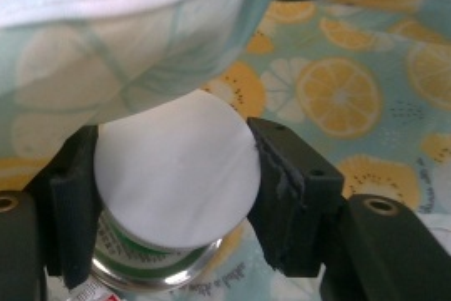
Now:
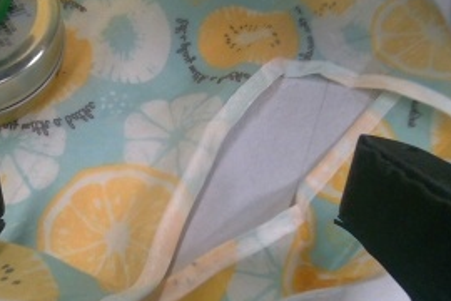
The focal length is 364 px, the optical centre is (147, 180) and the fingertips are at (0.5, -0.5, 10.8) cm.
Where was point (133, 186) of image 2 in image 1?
out of view
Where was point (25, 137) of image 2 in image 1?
[194, 299]
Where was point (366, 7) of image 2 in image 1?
out of view
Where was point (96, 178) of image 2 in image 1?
out of view
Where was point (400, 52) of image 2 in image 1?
out of view
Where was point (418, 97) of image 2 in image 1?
out of view
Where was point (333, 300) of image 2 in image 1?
out of view
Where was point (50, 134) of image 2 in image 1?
[212, 294]
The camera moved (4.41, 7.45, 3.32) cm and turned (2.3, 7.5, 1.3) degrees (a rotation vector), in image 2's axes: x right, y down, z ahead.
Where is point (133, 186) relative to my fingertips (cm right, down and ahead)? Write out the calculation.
In image 1: out of view, so can't triangulate
Depth: about 12.8 cm
Right of the camera = (x - centre x) * depth / focal length = (133 - 147) * 12.8 / 364 = -0.5 cm
Down from the camera = (y - centre y) * depth / focal length = (186 - 180) * 12.8 / 364 = 0.2 cm
From the fingertips = (right, down, depth) - fingertips = (-0.5, 0.2, 12.8) - (0.5, -0.5, 10.8) = (-1.0, 0.7, 2.0) cm
Would the fingertips close on that exact spot? no
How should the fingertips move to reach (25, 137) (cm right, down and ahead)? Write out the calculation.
In image 1: (194, 299)
Lens distortion: small
With the camera's turn undone = (194, 299) rotated by (-2.3, -7.5, -1.3) degrees = (149, 314)
Shift in y = 314 - 137 = 177 px
Pixels from centre = 314 - 180 = 134 px
Depth = (focal length * move down - pixels from centre * move ahead) / shift = (364 * 7.45 - 134 * 3.32) / 177 = (2711.8 - 444.88) / 177 = 2266.92 / 177 = 12.8 cm
Right of the camera = (x - centre x) * depth / focal length = (25 - 147) * 12.8 / 364 = -4.3 cm
Down from the camera = (y - centre y) * depth / focal length = (137 - 180) * 12.8 / 364 = -1.5 cm
From the fingertips = (right, down, depth) - fingertips = (-4.3, -1.5, 12.8) - (0.5, -0.5, 10.8) = (-4.8, -1.0, 2.0) cm
Would the fingertips close on that exact spot? no
